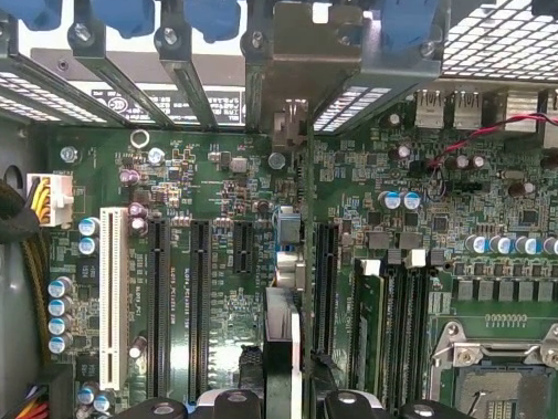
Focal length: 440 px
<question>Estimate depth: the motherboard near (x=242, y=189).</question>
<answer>21.3 centimetres</answer>
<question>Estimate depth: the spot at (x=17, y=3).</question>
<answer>8.9 centimetres</answer>
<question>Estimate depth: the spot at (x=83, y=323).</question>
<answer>20.7 centimetres</answer>
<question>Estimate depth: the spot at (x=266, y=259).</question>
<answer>21.5 centimetres</answer>
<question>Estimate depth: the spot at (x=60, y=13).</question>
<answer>9.5 centimetres</answer>
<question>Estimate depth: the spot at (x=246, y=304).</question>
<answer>21.5 centimetres</answer>
